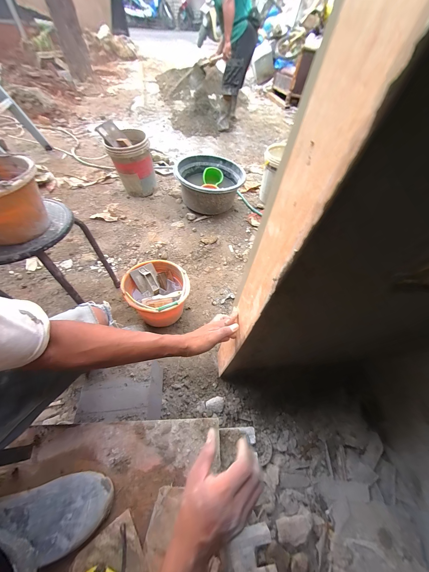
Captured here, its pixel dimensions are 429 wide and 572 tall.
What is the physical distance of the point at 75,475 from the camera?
42.2 cm

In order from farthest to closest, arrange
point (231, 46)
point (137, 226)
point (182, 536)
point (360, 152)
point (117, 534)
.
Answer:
point (231, 46)
point (137, 226)
point (117, 534)
point (182, 536)
point (360, 152)

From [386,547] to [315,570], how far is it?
23.4cm

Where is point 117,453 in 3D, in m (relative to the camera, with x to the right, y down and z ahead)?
(-0.228, 0.393, 0.466)

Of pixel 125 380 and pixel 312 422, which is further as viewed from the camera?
pixel 312 422

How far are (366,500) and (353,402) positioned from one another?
0.30 meters

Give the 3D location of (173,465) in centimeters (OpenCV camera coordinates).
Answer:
(-9.4, 41.4, 45.8)

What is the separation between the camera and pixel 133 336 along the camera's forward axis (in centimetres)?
39.6

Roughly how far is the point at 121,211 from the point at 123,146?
0.44 metres

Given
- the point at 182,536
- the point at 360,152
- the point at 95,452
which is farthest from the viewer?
the point at 95,452

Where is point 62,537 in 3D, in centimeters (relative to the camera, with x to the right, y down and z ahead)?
(-28.1, 46.5, 36.8)

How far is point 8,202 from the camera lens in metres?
0.49

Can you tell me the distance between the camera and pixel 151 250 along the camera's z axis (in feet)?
4.16

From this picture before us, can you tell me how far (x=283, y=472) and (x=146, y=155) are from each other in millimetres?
1864

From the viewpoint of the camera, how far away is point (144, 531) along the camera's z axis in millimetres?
395

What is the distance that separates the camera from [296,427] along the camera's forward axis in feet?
2.57

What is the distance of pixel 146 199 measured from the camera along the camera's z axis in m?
1.62

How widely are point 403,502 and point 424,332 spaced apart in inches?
25.05

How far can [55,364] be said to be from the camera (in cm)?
33.8

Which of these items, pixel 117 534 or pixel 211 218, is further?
pixel 211 218

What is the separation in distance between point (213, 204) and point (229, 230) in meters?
0.21

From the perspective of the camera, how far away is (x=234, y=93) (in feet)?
7.04

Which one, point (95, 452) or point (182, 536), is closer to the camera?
point (182, 536)
